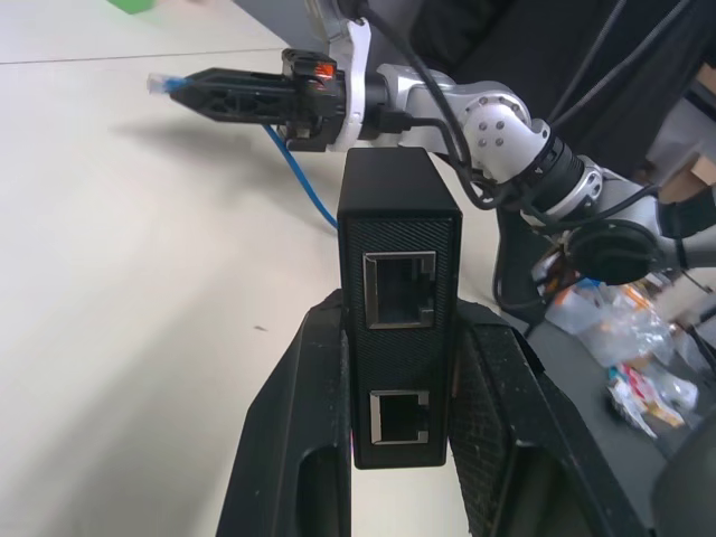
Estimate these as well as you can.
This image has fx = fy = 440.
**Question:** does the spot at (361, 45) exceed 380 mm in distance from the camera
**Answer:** No.

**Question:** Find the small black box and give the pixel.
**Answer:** (399, 293)

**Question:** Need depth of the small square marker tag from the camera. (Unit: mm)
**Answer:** Small square marker tag not visible.

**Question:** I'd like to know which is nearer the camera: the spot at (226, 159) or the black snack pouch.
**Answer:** Not in this picture.

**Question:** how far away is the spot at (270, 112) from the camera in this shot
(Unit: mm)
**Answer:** 290

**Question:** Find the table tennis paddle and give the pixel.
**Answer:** Table tennis paddle not found.

